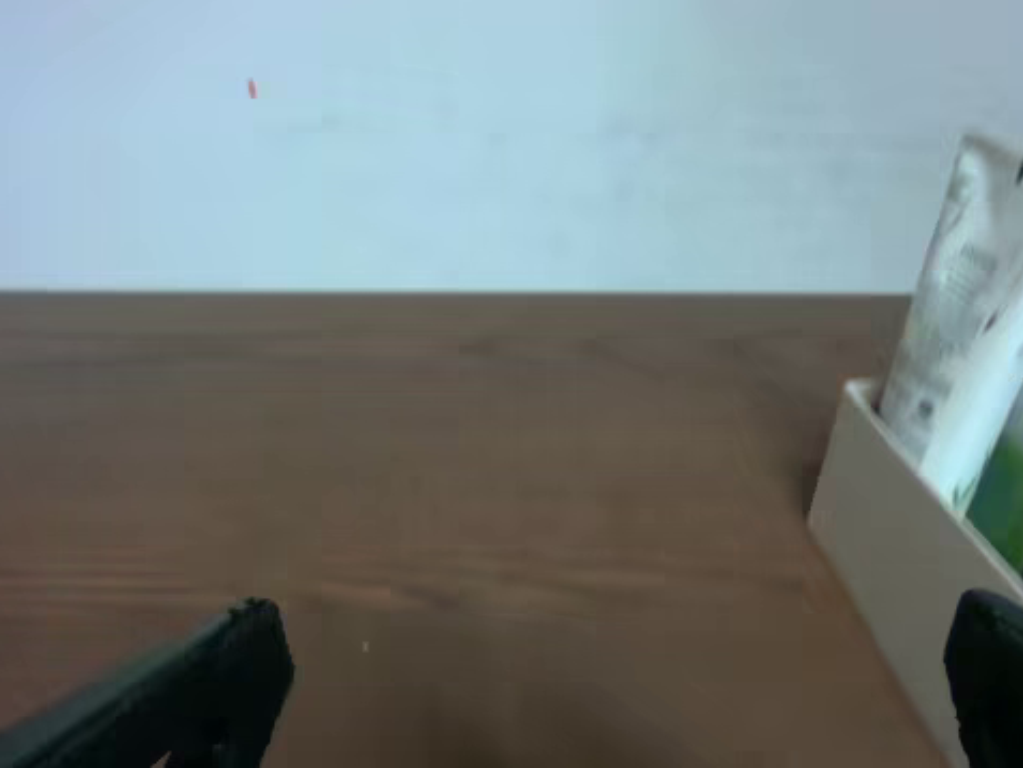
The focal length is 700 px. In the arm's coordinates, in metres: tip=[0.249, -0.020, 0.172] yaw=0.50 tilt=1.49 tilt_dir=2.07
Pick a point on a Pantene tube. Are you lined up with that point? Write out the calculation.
Pantene tube: pixel (1021, 200)
Going straight down, the gripper lands: below the picture
Offset right in the picture ≈ 0.153 m
Offset up in the picture ≈ 0.188 m
Picture right, in the arm's axes = (cos(yaw), sin(yaw)) = (cos(0.50), sin(0.50)) = (0.878, 0.479)
Picture up, in the arm's axes = (-sin(yaw), cos(yaw)) = (-0.479, 0.878)
Move = offset right × picture right + offset up × picture up = 0.153 × (0.878, 0.479) + 0.188 × (-0.479, 0.878) = (0.044, 0.238) m
New position = tip + move = (0.249, -0.020) + (0.044, 0.238) = (0.293, 0.218) m
Length of the move = √(0.044² + 0.238²) = 0.242 m
Lined up (within 0.02 m)? 0.242 ≥ 0.02, so no
